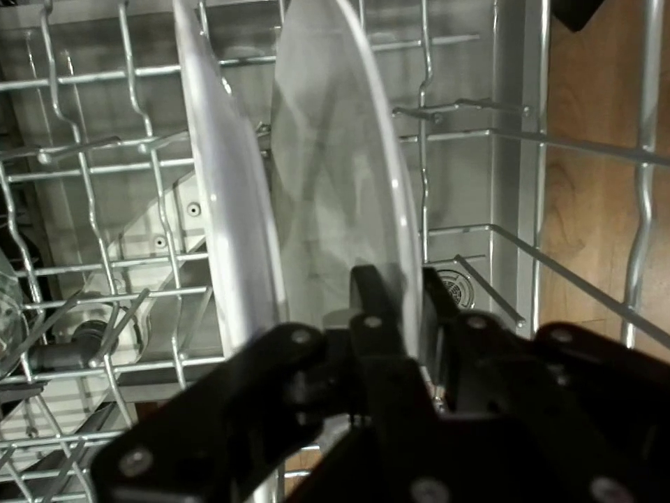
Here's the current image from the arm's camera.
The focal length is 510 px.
The range from the camera to point (500, 167) is sixty-six centimetres.
As far as I can tell, point (58, 381) is thirty-five centimetres from the camera.
Relative to the camera, point (557, 362) sits at a depth of twelve centimetres.
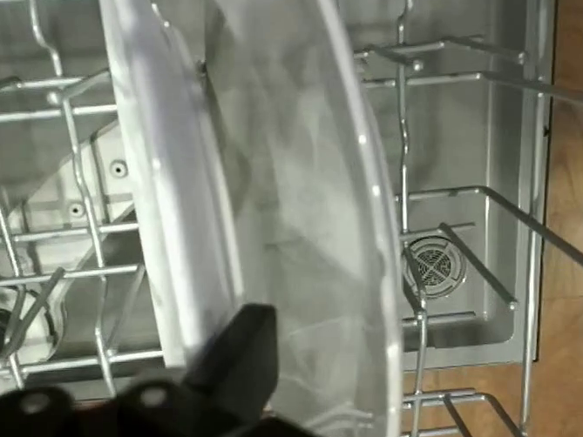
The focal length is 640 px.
The range from the camera to point (10, 407) is ten centimetres.
As far as I can tell, point (14, 321) is thirty-one centimetres from the camera.
Relative to the camera, point (48, 262) sits at a depth of thirty-four centimetres.
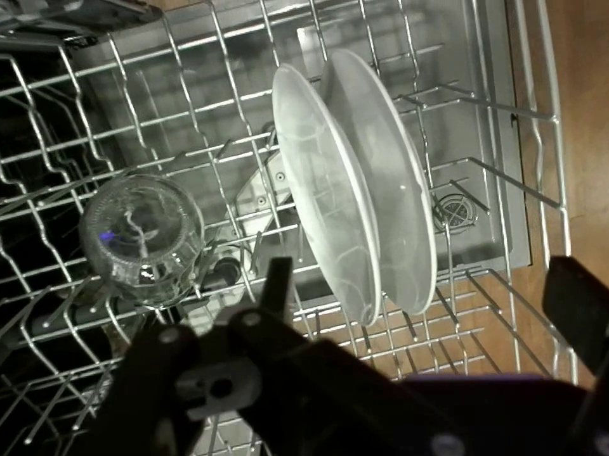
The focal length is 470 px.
The range from the camera to point (583, 419) is seven centimetres.
As far as I can tell, point (51, 424) is fifty-one centimetres from the camera.
Relative to the camera, point (37, 44) sits at a depth of forty centimetres.
